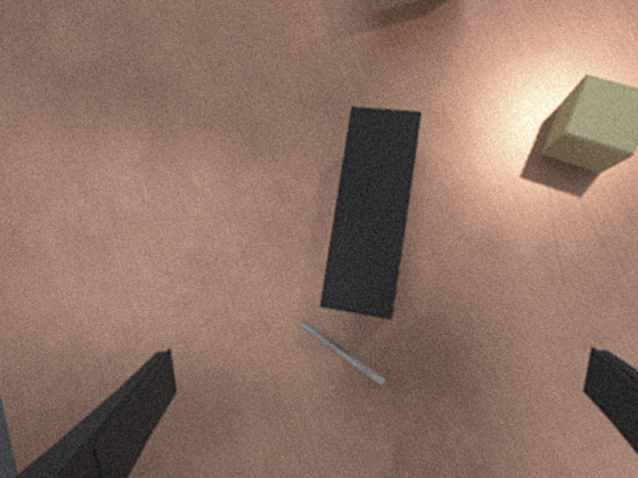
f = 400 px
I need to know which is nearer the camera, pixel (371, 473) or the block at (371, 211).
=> the block at (371, 211)
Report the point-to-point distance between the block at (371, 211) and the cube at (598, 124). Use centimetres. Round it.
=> 11 centimetres
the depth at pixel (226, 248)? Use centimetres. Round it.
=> 24 centimetres
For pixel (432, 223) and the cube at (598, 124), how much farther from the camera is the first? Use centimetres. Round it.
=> 4 centimetres
